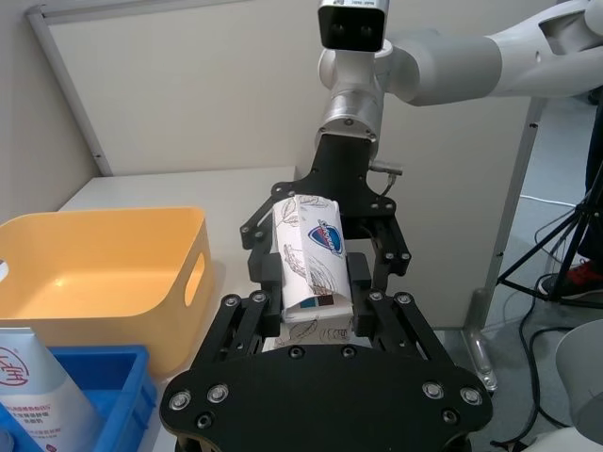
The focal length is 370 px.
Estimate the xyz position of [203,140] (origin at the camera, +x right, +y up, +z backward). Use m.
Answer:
(-0.219, 0.192, -0.830)

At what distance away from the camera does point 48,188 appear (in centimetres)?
71.8

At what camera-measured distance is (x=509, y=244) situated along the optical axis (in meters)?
1.588

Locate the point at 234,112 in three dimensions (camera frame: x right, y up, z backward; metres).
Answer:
(-0.143, 0.244, -0.792)

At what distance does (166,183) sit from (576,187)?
6.715 ft

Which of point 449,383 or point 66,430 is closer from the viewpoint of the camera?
point 449,383

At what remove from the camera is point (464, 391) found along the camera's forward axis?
11.8 cm

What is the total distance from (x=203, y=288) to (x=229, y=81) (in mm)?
469

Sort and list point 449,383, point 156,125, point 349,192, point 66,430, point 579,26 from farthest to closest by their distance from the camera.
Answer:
1. point 156,125
2. point 579,26
3. point 66,430
4. point 349,192
5. point 449,383

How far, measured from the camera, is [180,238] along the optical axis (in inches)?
19.92

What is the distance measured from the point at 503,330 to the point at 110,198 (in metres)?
1.260

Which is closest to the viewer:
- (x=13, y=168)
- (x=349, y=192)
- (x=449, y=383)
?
(x=449, y=383)

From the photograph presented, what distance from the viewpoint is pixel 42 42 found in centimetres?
71.0

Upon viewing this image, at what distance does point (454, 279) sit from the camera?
106.8cm

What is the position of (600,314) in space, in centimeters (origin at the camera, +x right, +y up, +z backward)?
(105.3, -31.1, -128.7)

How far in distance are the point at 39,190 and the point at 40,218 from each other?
271 millimetres

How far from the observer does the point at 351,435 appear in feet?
0.340

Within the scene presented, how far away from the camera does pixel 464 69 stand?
392 mm

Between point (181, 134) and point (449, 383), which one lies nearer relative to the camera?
point (449, 383)

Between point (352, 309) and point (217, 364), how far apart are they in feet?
0.224

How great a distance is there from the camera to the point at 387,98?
766 mm

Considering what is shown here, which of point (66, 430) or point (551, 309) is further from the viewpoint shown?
point (551, 309)

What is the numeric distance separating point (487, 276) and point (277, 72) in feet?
2.648
